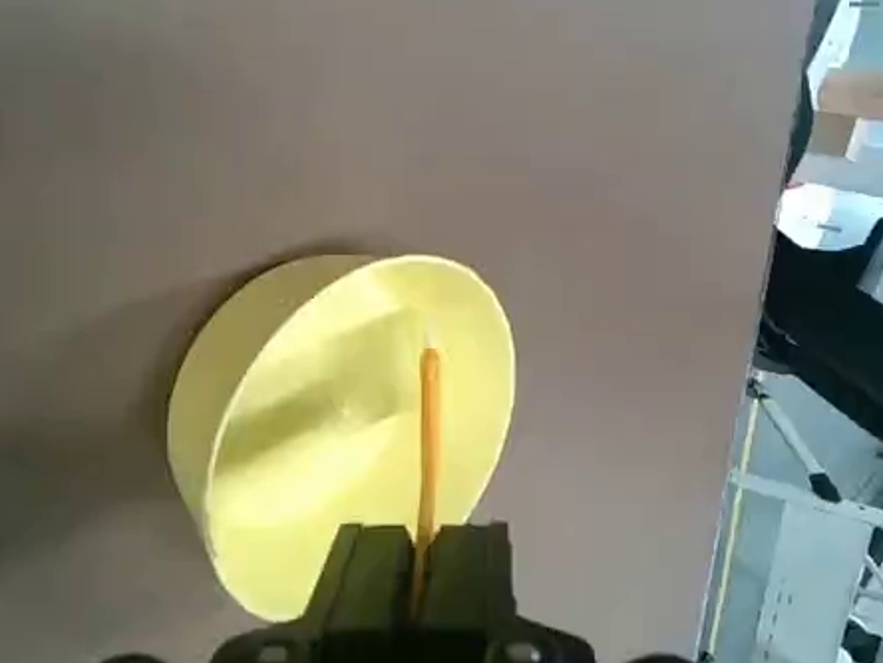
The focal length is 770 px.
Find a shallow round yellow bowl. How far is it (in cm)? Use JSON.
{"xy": [299, 439], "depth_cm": 26.6}
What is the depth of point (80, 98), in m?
0.185
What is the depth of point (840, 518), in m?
2.243
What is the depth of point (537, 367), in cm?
36.5
